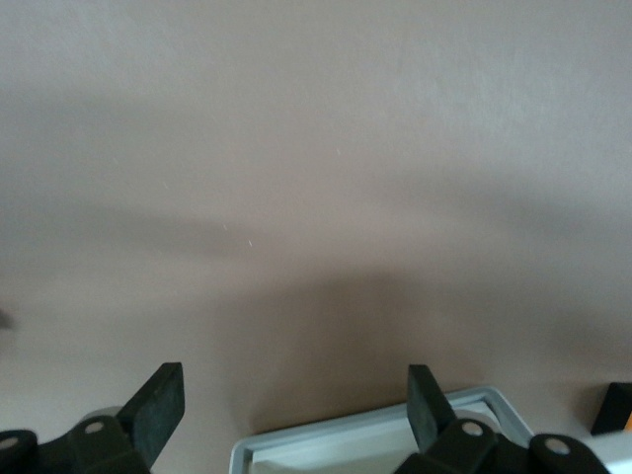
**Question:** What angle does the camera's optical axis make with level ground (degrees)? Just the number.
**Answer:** 71

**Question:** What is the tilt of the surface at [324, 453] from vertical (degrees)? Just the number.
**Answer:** 88

